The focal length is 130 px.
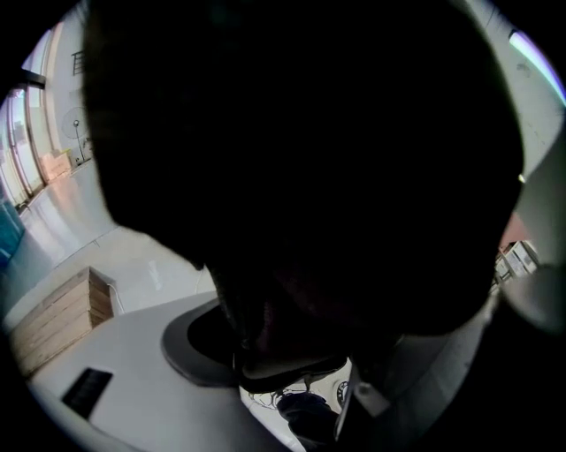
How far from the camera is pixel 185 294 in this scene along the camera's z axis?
0.536 meters
